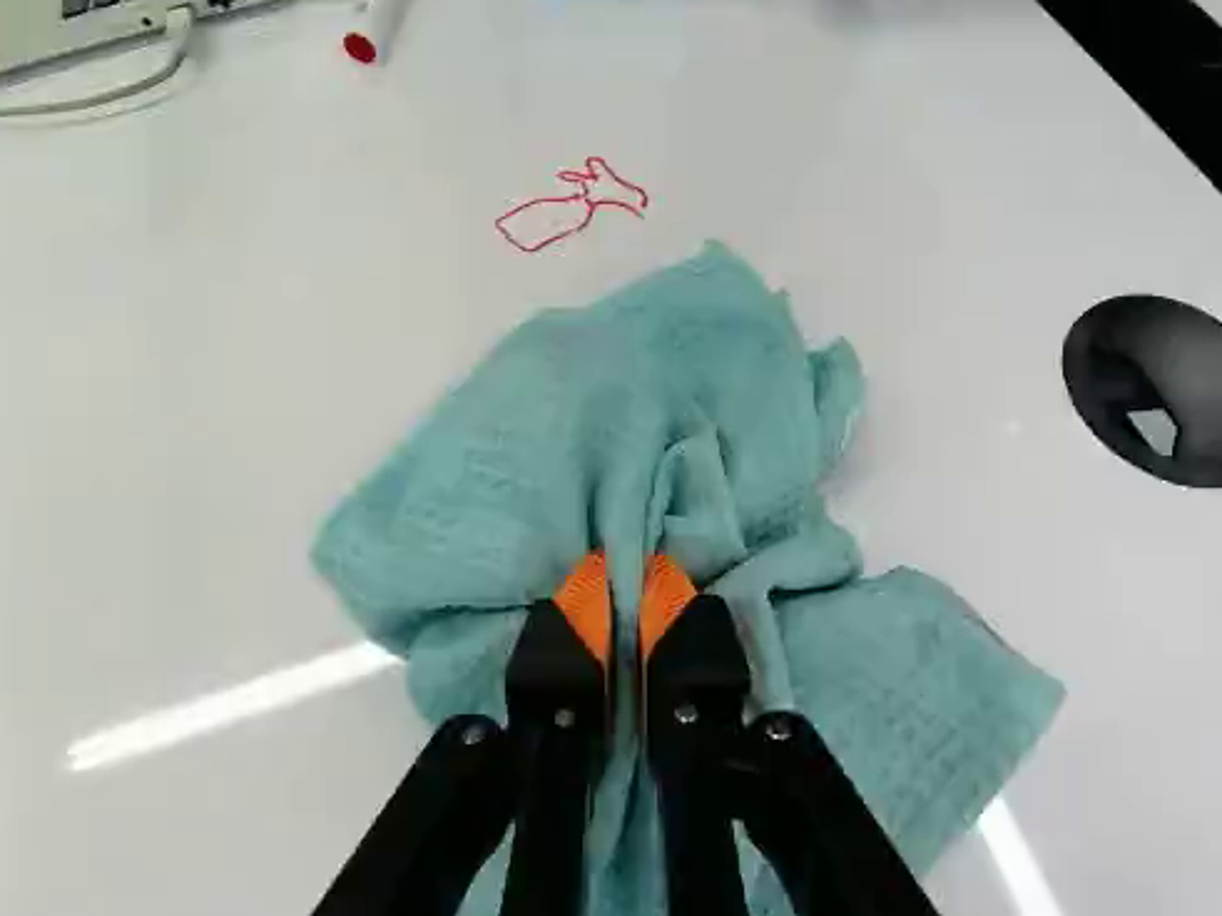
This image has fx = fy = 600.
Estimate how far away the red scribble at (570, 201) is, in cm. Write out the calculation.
Actual span ≈ 6.8 cm
Edges: (496, 225), (631, 182)
Span in pixels = sqrt((631 - 496)^2 + (225 - 182)^2) = 142 px
Depth = focal length * actual span / span in pixels = 600 * 6.8 / 142 = 28.7 cm
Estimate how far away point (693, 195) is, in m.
0.28
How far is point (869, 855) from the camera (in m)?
0.10
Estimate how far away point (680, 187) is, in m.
0.28
